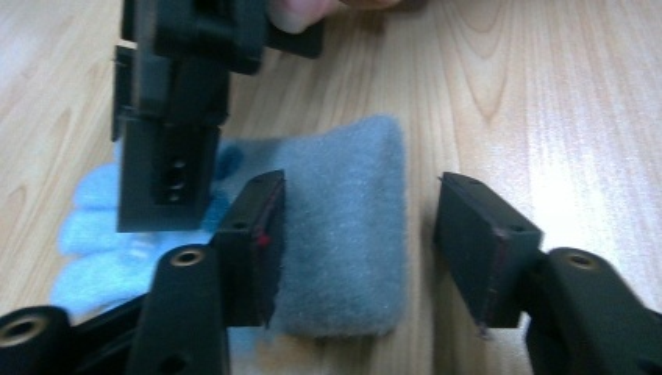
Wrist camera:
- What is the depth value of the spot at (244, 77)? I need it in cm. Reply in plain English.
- The estimated depth of the spot at (244, 77) from the camera is 17.1 cm.
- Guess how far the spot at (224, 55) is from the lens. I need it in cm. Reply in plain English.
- Relative to the camera, the spot at (224, 55) sits at a depth of 7.1 cm.
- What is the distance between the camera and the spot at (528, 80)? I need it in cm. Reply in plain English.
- Seen from the camera, the spot at (528, 80) lies at a depth of 12.8 cm.
